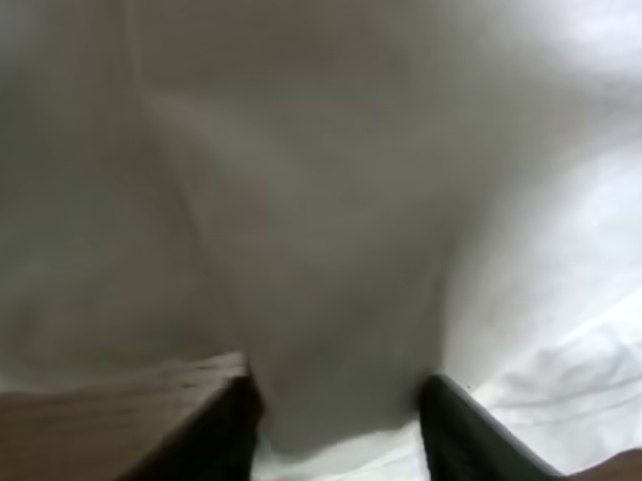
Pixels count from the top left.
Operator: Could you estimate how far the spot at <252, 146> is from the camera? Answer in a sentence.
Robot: The spot at <252, 146> has a depth from the camera of 0.099 metres.
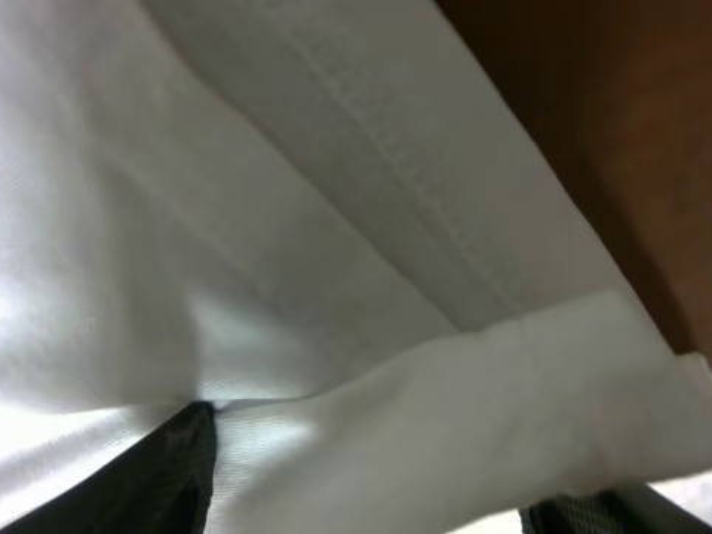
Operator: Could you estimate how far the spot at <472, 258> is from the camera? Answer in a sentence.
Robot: The spot at <472, 258> has a depth from the camera of 0.075 metres.
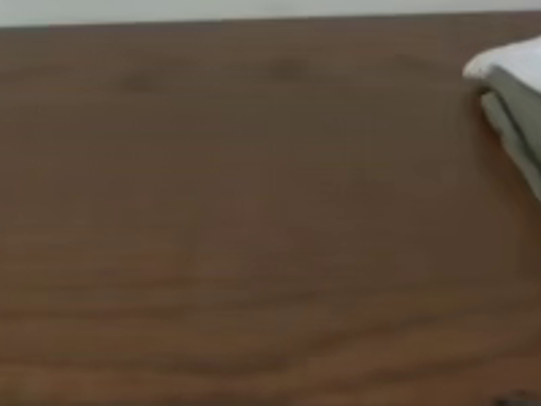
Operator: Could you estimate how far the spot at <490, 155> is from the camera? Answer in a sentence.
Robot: The spot at <490, 155> has a depth from the camera of 0.475 metres.
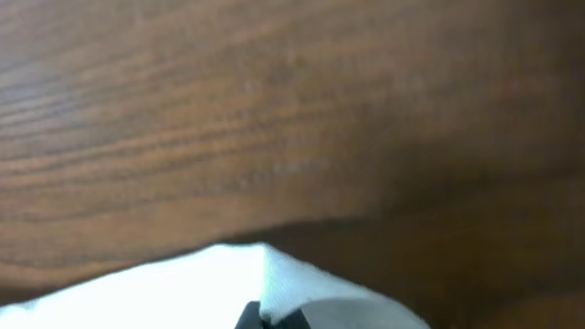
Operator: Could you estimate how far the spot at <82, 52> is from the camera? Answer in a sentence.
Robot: The spot at <82, 52> has a depth from the camera of 0.151 metres.
